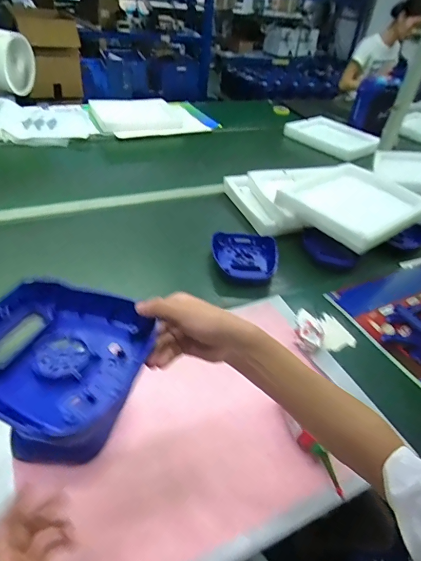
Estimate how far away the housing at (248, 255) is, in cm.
95.7
